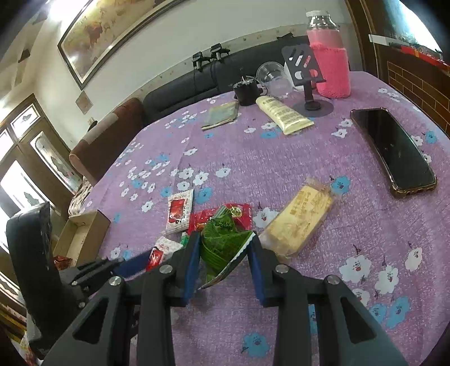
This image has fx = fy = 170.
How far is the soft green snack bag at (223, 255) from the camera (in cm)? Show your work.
Actual size ≈ 3.1 cm
Edges: (201, 237), (236, 266)
Apparent size = √((236 - 201)² + (266 - 237)²) = 45 px
Distance from the camera = focal length × actual size / apparent size = 170 × 3.1 / 45 = 11.7 cm
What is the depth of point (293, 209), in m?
0.147
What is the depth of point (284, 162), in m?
0.201
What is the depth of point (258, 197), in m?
0.185
